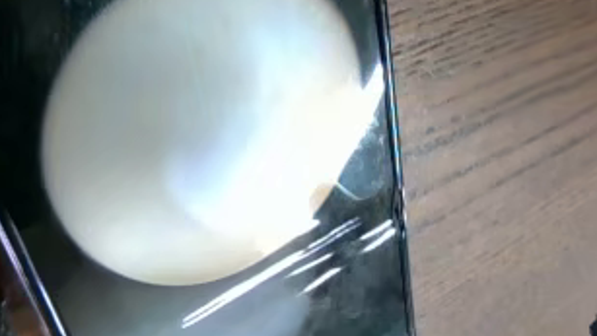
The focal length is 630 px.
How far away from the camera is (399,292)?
147 mm

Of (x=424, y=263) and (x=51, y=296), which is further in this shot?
(x=424, y=263)

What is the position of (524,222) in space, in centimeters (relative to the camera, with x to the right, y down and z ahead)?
(6.5, 1.5, 18.2)

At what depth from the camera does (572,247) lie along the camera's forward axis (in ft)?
0.671

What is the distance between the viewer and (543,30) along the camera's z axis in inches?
6.10

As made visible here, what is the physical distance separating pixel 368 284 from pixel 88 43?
8.1cm

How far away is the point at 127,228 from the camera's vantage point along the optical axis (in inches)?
3.90

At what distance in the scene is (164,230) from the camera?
0.337 feet

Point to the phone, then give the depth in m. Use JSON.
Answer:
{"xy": [195, 123], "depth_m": 0.098}

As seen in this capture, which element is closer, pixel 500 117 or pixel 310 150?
pixel 310 150

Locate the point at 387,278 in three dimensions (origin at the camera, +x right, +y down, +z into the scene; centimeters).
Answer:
(2.0, 2.4, 14.2)

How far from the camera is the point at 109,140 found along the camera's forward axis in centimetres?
9.2

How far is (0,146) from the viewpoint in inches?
3.31

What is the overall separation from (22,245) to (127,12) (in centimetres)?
3.6

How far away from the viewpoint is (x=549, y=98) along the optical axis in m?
0.167

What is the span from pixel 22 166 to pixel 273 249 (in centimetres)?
4.8

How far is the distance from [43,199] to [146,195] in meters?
0.015
